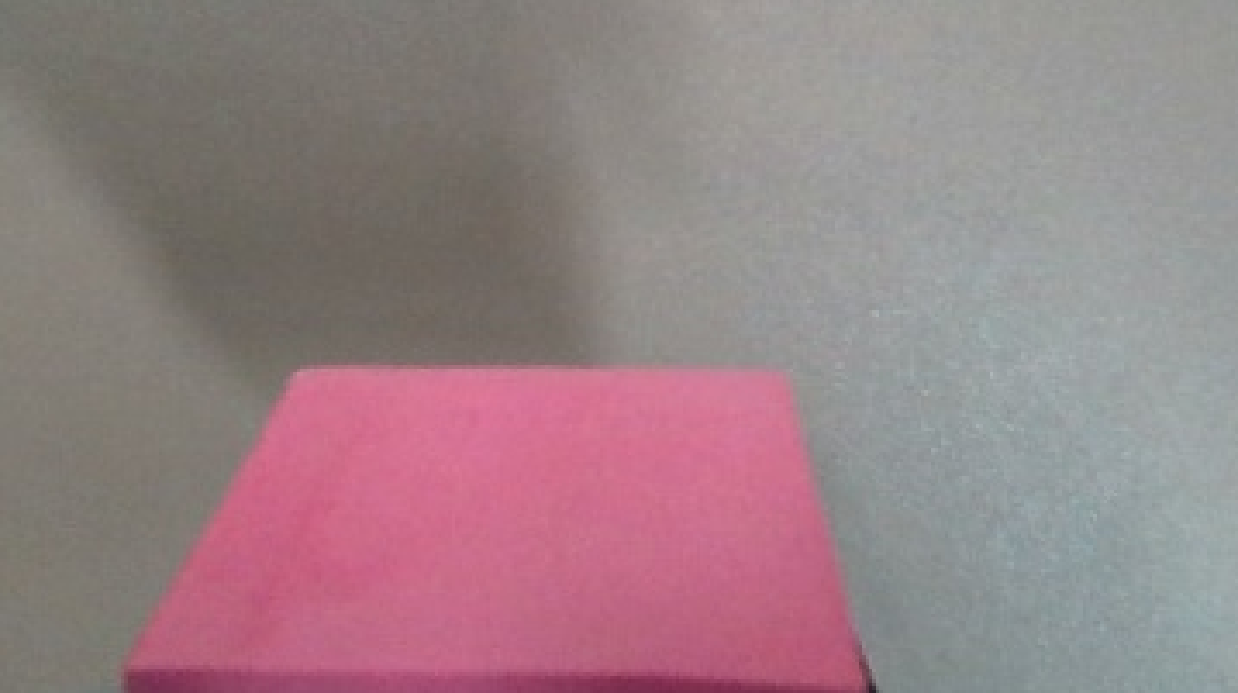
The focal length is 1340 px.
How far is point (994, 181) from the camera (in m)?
0.232
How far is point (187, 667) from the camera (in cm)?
11.2
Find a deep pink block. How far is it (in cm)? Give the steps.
Position in the image: (498, 687)
Opposite edges: (129, 674), (860, 674)
Apparent size = 860 - 129 = 731 px
Physical size: about 6.2 cm
Distance from the camera = focal length * physical size / apparent size = 1340 * 6.2 / 731 = 11.4 cm
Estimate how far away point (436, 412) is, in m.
0.157
